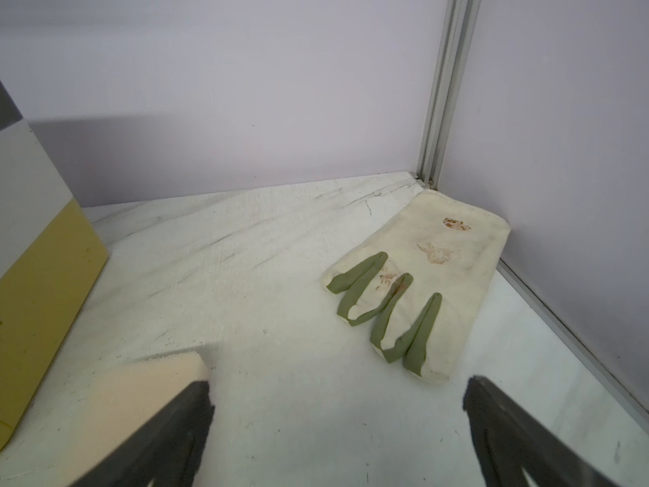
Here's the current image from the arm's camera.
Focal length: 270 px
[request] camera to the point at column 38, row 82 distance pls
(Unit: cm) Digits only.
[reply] 35
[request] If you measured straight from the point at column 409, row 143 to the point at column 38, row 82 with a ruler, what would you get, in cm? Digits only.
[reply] 52
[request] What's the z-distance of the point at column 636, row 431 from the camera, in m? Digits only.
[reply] 0.19
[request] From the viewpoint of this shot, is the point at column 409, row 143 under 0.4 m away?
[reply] no
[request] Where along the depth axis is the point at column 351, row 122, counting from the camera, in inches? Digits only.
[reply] 18
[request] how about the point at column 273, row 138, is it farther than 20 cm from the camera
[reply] yes
